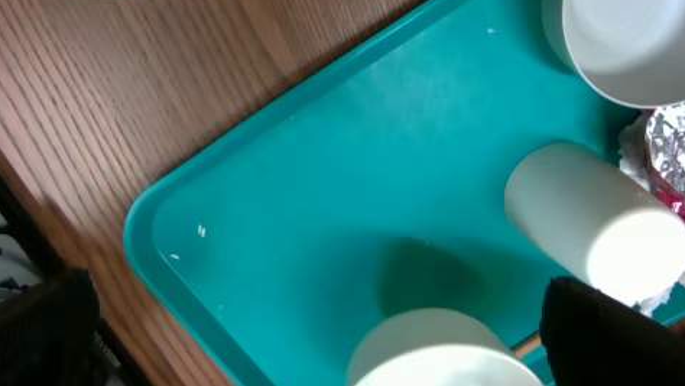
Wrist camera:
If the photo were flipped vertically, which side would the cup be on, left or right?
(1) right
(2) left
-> (1) right
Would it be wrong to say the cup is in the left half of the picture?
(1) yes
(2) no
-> (1) yes
